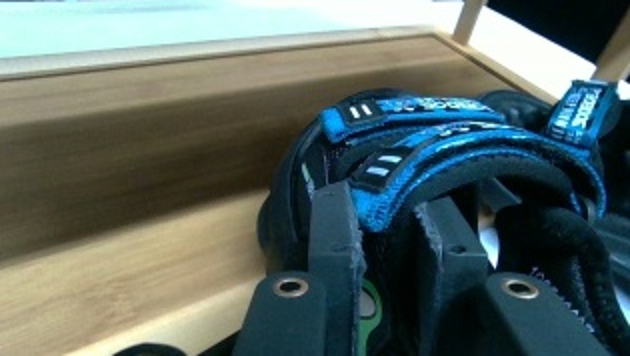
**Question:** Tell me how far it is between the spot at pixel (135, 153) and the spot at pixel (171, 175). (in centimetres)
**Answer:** 2.5

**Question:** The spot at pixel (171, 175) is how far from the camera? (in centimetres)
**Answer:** 22.0

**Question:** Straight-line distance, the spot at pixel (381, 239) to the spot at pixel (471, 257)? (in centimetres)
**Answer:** 2.3

